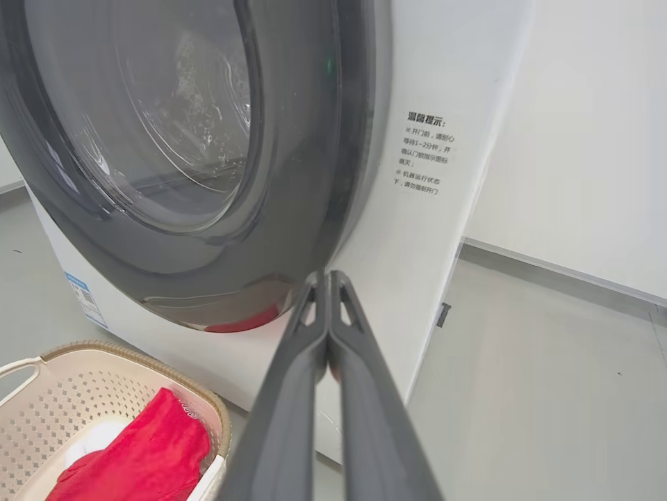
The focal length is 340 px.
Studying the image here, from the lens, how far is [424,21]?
0.19 metres

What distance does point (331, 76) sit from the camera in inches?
7.29

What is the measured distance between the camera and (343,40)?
0.582 feet

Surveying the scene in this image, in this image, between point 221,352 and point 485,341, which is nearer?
point 221,352

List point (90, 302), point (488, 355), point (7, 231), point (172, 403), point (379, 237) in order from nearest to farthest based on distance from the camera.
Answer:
point (379, 237)
point (172, 403)
point (90, 302)
point (488, 355)
point (7, 231)

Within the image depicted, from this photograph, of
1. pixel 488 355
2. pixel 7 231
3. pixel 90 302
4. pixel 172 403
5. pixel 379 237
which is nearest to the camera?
pixel 379 237

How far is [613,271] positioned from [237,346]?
32.75 inches

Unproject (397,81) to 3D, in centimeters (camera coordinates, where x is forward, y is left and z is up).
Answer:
(21.0, -3.7, 9.9)

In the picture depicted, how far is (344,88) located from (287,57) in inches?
1.42

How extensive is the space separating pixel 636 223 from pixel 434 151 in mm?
749

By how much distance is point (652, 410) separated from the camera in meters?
0.58

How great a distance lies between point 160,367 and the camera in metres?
0.38

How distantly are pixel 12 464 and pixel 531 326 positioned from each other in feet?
2.98

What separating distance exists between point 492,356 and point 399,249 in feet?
1.71

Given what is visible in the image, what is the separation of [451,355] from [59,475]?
64.6cm

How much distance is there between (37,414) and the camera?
379 millimetres

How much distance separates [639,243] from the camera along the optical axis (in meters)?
0.73

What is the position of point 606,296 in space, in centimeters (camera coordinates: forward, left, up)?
(85.6, -67.3, -11.3)

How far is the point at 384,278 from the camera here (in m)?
0.27

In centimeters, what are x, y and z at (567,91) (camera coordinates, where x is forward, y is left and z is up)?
(68.5, -44.5, 30.3)

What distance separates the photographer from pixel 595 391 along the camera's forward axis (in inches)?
23.75

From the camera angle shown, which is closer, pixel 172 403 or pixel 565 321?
pixel 172 403

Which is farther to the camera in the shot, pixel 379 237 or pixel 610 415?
pixel 610 415
